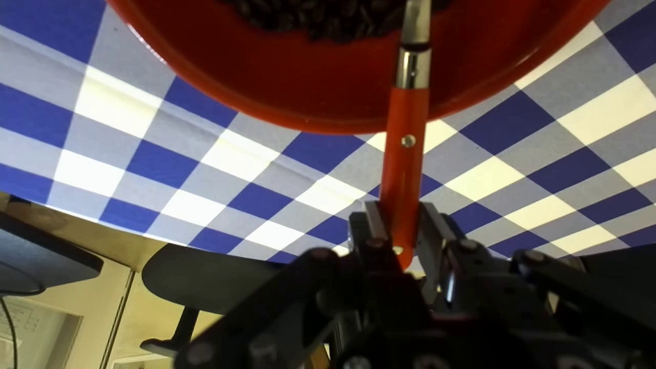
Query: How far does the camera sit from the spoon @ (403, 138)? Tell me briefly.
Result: About 14.6 cm.
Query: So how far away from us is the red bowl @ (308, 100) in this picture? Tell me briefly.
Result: 16.4 cm or so.
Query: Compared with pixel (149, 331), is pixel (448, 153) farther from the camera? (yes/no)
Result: No
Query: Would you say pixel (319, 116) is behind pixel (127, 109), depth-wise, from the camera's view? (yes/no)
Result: No
